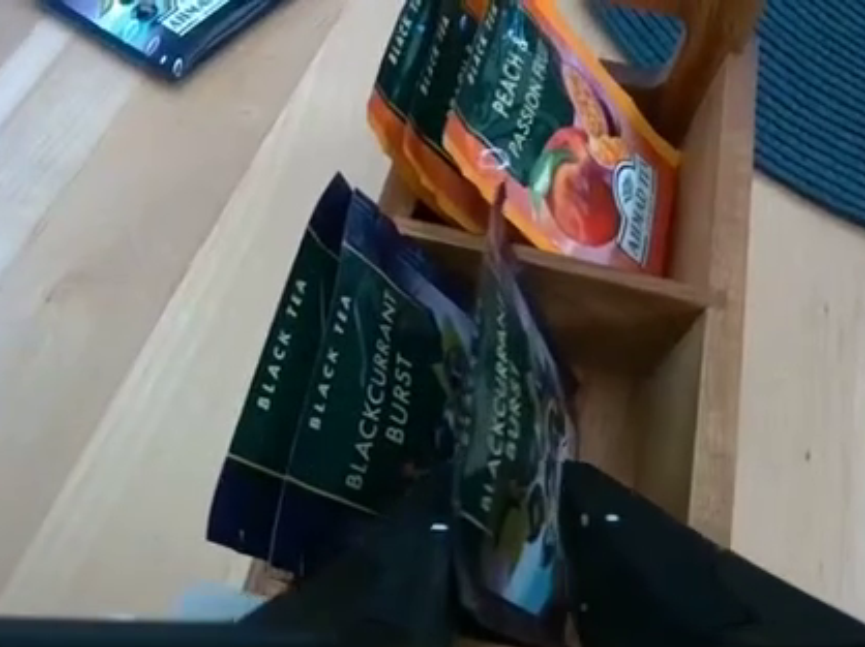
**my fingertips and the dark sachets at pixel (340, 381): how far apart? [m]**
0.032 metres.

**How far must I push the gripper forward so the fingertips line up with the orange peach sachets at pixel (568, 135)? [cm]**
6.6 centimetres.

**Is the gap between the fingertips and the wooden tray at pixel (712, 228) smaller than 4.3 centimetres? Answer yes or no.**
No.

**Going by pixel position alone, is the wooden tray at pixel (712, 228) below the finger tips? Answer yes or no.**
No.

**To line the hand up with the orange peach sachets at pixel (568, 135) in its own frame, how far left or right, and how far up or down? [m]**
0.019 metres to the right / 0.055 metres up.

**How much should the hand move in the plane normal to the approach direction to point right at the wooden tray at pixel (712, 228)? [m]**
0.049 metres to the right / 0.037 metres up.

